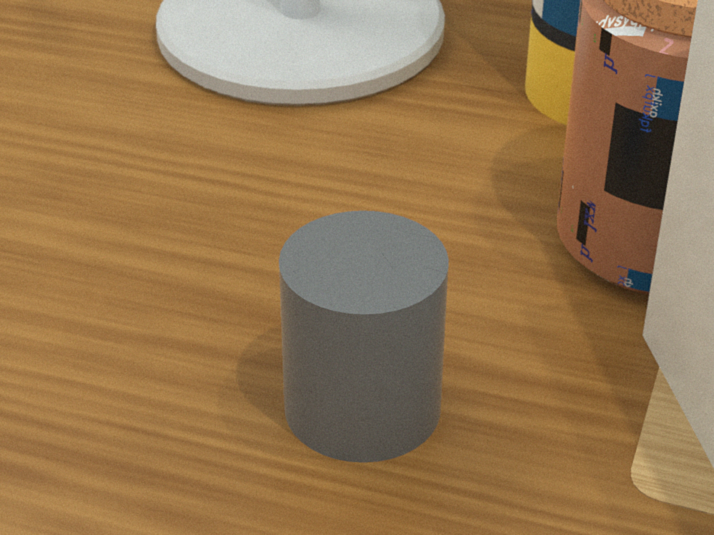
closest to lens, the cylinder at x=363, y=334 or the surface at x=320, y=210: cylinder at x=363, y=334
distance from camera to the surface at x=573, y=241 (mm): 594
the surface at x=91, y=359 depth (mm): 556
distance from camera to the surface at x=384, y=387 (mm): 492
the surface at x=126, y=360 depth estimate (mm): 555
3D distance between the cylinder at x=363, y=334 and the surface at x=126, y=360 (mm): 122
